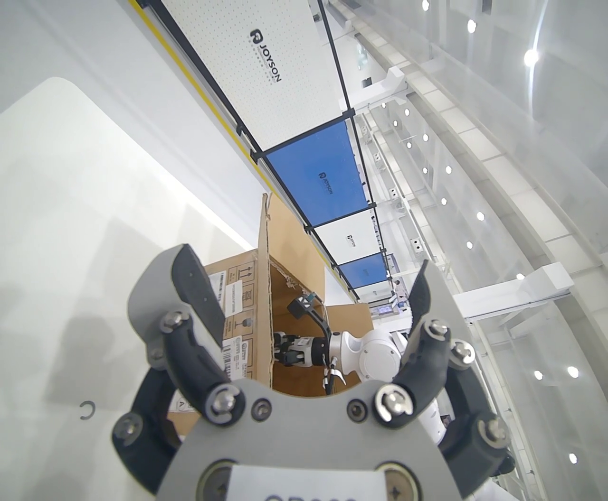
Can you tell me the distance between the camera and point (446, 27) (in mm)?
4776

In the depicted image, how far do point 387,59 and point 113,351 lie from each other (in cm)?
888.5

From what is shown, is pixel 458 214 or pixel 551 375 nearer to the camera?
pixel 551 375

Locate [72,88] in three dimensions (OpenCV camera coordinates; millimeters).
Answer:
(-343, -235, 293)

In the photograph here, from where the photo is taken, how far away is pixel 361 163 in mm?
2743

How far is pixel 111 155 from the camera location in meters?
0.332

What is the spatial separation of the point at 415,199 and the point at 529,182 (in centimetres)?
308.3

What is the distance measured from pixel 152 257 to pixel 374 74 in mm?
8786

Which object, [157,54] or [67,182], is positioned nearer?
[67,182]

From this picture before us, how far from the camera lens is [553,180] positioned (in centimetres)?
381.7

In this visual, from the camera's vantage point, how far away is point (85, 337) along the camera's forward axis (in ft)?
0.794

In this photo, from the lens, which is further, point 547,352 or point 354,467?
point 547,352

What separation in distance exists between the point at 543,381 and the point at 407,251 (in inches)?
169.41

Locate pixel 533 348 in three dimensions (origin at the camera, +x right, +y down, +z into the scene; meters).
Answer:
(5.099, 2.253, 4.794)

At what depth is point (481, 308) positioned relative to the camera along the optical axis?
4332 mm

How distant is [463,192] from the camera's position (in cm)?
565.4

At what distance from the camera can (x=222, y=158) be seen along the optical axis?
6.226 feet
